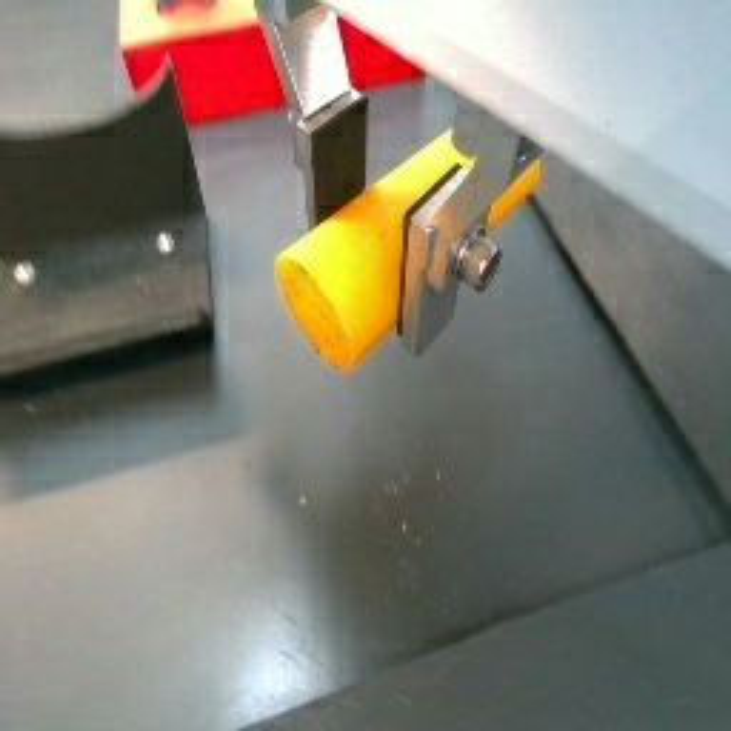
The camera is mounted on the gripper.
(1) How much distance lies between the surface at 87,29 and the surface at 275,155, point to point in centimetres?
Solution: Taking depth into account, the surface at 87,29 and the surface at 275,155 are 25.7 cm apart.
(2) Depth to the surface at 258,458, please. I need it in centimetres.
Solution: As far as I can tell, the surface at 258,458 is 20.3 cm from the camera.
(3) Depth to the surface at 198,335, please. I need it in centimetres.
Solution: In camera coordinates, the surface at 198,335 has a depth of 23.7 cm.
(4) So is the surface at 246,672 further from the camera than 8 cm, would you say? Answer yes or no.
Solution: Yes.
